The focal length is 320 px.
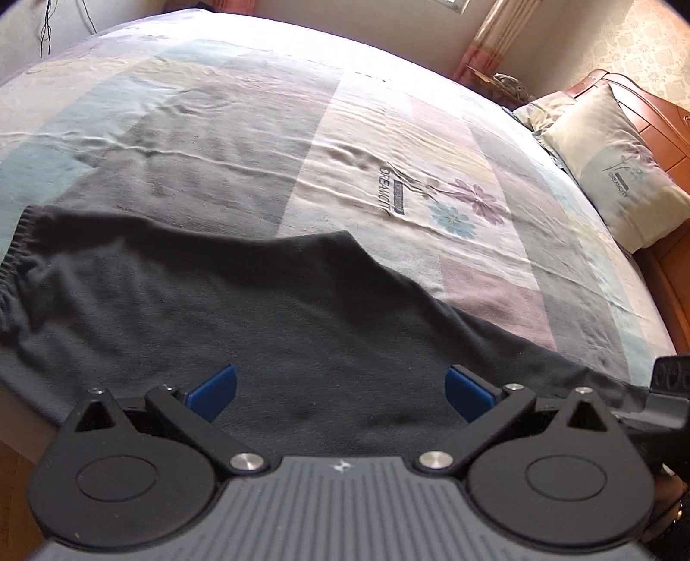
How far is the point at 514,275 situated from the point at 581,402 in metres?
0.347

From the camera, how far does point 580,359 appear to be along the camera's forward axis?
0.335 m

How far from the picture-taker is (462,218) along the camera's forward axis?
1.369 feet

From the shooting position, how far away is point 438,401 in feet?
0.751

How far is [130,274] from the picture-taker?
0.205 metres

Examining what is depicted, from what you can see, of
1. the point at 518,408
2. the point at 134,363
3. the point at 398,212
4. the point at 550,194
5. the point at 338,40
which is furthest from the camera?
the point at 338,40

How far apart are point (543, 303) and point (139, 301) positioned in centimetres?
45.1

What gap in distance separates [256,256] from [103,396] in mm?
175

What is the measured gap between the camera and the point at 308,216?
30.9cm

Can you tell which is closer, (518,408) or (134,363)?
(518,408)

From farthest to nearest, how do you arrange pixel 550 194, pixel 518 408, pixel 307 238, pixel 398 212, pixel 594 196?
pixel 594 196
pixel 550 194
pixel 398 212
pixel 307 238
pixel 518 408

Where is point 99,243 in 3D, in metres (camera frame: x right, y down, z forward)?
(-0.196, -0.039, 0.205)

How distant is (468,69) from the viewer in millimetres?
1732

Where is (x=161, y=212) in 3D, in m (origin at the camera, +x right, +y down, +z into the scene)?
(-0.163, -0.071, 0.252)

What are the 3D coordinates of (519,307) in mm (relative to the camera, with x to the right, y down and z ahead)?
(215, 19, 346)

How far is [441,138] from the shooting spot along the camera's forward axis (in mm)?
581

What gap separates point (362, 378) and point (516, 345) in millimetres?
167

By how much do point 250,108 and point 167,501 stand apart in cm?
49.1

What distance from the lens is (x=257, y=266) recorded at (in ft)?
0.788

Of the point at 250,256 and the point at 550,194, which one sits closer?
the point at 250,256

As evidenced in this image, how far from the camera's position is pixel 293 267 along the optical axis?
0.247m

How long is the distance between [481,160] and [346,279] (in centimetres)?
51.0

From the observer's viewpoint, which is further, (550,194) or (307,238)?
(550,194)
